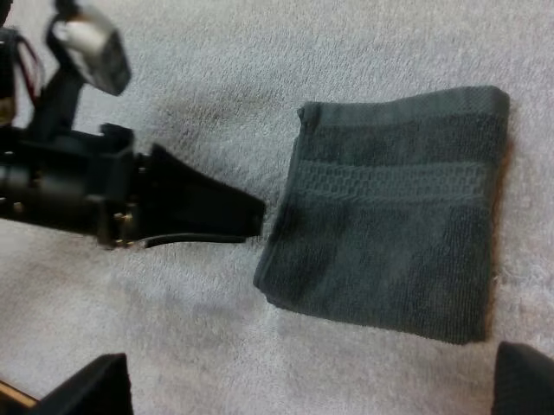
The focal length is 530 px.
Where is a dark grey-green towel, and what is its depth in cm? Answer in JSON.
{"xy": [379, 242], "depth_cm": 36.3}
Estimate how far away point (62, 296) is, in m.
0.495
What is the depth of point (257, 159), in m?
0.433
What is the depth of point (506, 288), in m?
0.319
